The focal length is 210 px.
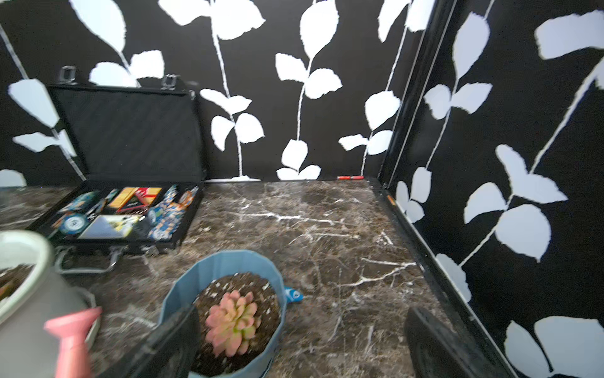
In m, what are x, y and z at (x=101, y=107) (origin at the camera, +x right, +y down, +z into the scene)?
(-0.440, -0.166, 0.461)

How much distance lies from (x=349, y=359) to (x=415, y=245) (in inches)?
11.88

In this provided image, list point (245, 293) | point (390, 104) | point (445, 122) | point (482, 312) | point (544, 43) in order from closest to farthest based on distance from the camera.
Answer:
1. point (245, 293)
2. point (544, 43)
3. point (482, 312)
4. point (445, 122)
5. point (390, 104)

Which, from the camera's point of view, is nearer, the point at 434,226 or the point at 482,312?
the point at 482,312

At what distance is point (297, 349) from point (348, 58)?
0.56m

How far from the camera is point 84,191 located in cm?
49.6

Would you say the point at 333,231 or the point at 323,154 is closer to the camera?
the point at 333,231

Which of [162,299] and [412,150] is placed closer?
[162,299]

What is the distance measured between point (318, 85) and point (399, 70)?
0.21 m

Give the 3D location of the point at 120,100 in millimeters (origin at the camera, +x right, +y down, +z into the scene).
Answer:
(-396, -180, 459)

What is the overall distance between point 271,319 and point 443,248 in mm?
436

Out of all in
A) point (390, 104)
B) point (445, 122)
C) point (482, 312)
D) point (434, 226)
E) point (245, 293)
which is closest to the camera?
point (245, 293)

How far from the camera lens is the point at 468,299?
1.417 feet

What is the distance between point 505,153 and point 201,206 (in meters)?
0.63

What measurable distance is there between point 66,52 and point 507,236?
35.01 inches

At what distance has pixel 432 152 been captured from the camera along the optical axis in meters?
0.52

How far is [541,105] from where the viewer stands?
0.32 m

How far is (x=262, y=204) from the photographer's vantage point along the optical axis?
1.801ft

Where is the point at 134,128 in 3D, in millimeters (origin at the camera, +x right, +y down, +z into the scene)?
(-387, -130, 486)

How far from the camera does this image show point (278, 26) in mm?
440

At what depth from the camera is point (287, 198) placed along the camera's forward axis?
22.59 inches

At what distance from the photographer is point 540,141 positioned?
32.1 centimetres

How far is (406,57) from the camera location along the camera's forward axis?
20.64 inches
